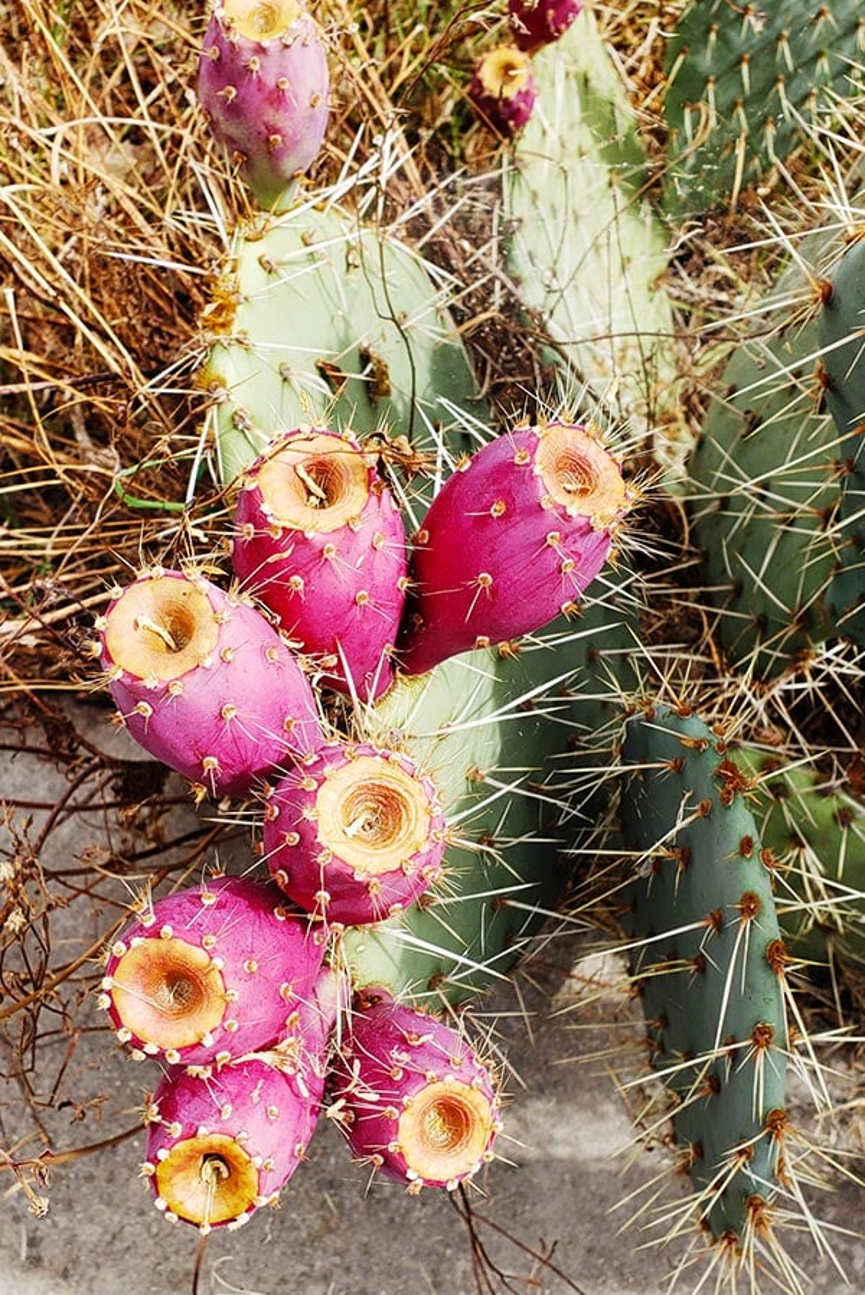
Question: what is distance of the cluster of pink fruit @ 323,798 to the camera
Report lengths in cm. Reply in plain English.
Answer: Approximately 50.8 cm.

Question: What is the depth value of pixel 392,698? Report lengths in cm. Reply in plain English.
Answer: I'd estimate 61.5 cm.

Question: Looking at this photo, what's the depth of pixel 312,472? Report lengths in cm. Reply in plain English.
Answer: Depth: 54.1 cm.

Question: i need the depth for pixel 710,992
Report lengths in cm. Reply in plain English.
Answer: I'd estimate 60.2 cm.

